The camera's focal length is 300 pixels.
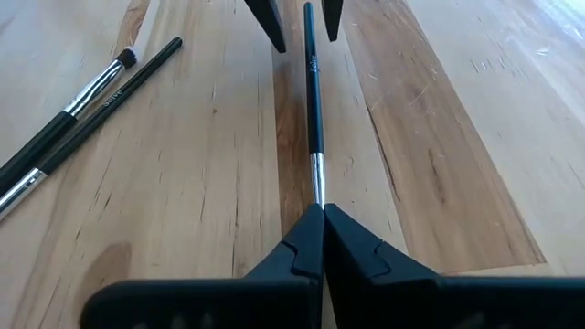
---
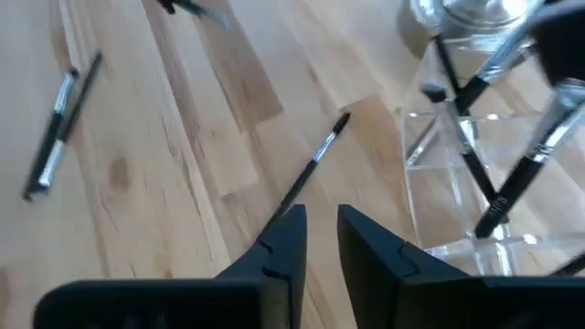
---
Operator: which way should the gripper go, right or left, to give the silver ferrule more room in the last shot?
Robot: Right
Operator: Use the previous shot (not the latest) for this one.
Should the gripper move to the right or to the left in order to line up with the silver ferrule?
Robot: Left
